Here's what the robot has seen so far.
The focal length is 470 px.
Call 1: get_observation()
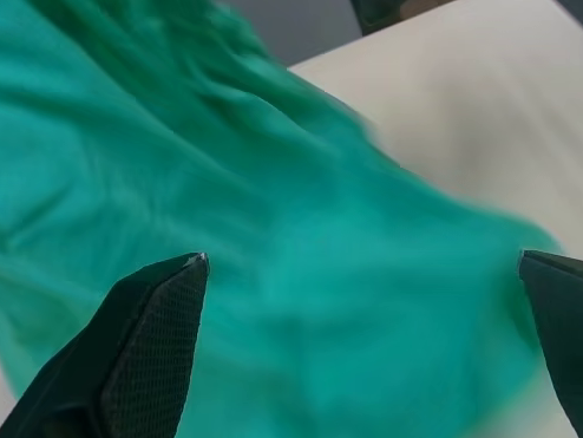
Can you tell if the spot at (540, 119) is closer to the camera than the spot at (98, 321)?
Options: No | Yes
No
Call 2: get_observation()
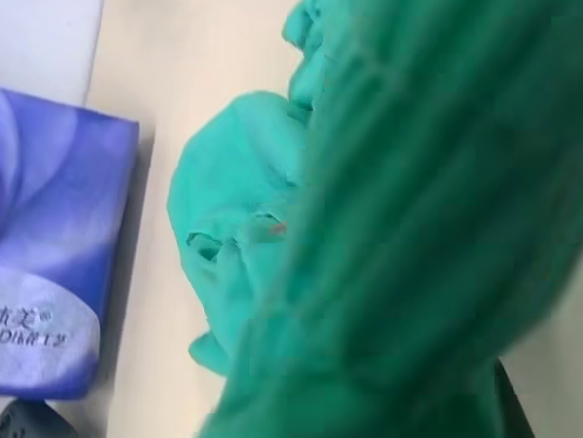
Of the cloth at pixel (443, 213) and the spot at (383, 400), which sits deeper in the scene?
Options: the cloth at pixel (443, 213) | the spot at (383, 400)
the cloth at pixel (443, 213)
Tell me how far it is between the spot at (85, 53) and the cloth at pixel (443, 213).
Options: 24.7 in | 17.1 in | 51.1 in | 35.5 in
24.7 in
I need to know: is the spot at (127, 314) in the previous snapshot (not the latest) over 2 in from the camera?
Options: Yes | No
Yes
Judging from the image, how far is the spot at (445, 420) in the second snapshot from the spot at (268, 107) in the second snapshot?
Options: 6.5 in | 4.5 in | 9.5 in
6.5 in
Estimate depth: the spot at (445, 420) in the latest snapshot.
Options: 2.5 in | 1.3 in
2.5 in
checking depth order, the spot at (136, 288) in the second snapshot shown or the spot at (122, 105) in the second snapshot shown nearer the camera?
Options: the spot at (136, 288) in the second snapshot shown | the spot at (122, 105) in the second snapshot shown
the spot at (136, 288) in the second snapshot shown
